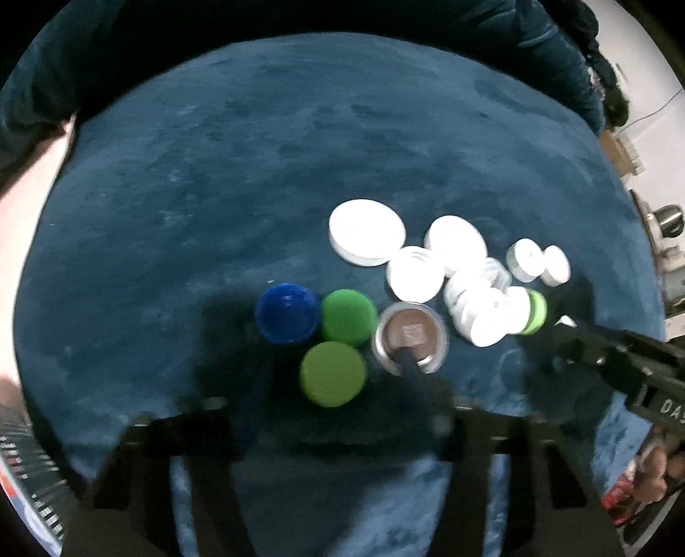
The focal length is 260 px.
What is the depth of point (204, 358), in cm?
11.9
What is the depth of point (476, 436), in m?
0.064
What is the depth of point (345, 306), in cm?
12.7
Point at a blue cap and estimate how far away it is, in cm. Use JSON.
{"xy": [286, 313], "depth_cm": 12.1}
